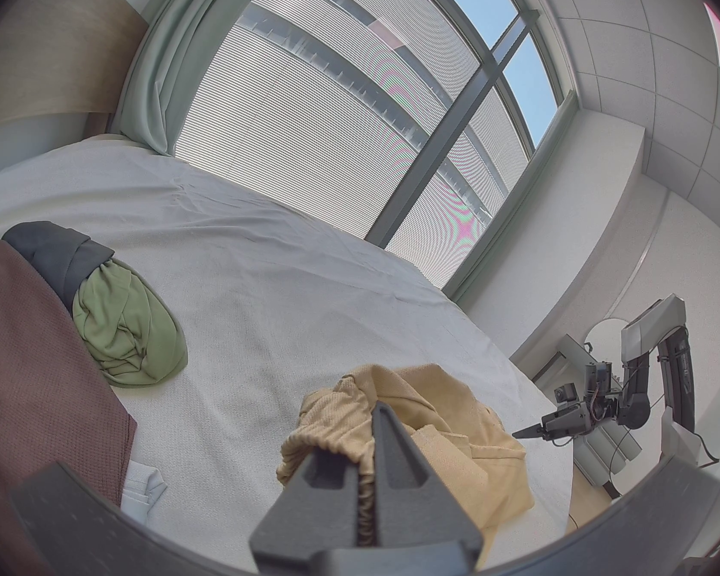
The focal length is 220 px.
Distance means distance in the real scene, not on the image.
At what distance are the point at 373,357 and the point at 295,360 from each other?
0.154 m

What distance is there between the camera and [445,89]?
43.89 inches

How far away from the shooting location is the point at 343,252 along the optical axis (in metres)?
0.862

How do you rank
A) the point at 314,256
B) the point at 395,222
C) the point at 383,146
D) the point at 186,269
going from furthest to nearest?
the point at 395,222 → the point at 383,146 → the point at 314,256 → the point at 186,269

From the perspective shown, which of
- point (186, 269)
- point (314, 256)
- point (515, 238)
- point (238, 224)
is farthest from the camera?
point (515, 238)

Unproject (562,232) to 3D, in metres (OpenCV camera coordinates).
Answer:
(1.764, -0.481, 1.480)

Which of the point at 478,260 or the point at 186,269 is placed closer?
the point at 186,269

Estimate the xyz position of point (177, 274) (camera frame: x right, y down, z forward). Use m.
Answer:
(-0.260, -0.019, 0.263)

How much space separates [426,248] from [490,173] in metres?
0.867

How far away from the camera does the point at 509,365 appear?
866 mm

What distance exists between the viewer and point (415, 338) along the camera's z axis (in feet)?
1.806

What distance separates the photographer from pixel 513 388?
2.053ft

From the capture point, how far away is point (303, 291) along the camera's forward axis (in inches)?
17.26

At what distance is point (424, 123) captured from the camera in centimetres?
122.8

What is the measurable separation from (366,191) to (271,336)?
1.282 metres

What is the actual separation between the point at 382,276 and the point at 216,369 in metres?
0.727

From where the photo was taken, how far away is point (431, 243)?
173.0 cm

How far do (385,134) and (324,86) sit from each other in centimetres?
46.1

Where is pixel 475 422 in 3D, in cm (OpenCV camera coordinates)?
(14.6, 16.9, 23.5)

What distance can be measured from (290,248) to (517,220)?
6.986 ft

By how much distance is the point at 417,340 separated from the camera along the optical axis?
21.66 inches

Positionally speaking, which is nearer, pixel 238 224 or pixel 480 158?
pixel 238 224
